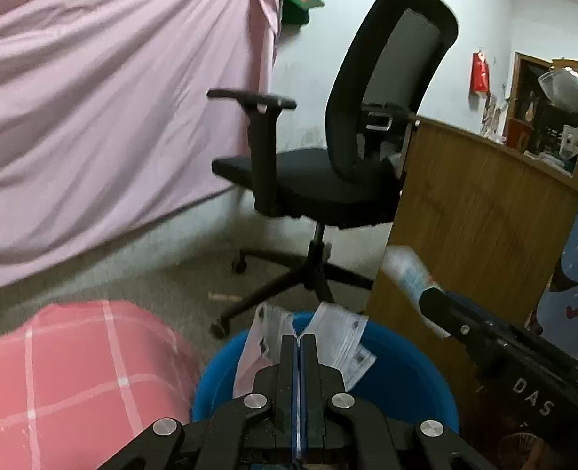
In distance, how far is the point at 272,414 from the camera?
0.235 ft

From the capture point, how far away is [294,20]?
2.898ft

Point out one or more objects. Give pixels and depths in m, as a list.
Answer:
- round blue plastic basin [429, 404]: 0.242 m
- pink checked cloth [58, 376]: 0.174 m

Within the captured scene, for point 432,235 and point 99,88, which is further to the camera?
point 99,88

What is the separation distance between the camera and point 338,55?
1.107m

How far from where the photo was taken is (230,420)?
0.063 m

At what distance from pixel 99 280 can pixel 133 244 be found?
8.18 inches

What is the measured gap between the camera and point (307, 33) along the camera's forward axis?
0.983 metres

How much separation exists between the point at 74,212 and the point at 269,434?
0.989 m

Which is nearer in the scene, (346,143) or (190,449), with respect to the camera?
(190,449)

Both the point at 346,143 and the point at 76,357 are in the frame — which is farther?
the point at 346,143

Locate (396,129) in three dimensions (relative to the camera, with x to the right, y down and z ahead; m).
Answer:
(0.226, -0.231, 0.560)

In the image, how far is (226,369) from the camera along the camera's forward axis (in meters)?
0.267

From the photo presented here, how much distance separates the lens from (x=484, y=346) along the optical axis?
89mm

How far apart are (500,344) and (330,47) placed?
4.329 feet

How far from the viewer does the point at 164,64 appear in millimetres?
755

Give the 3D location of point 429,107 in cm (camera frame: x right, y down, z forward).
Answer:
(92.8, -88.2, 165.0)

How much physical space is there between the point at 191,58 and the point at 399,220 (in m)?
0.819
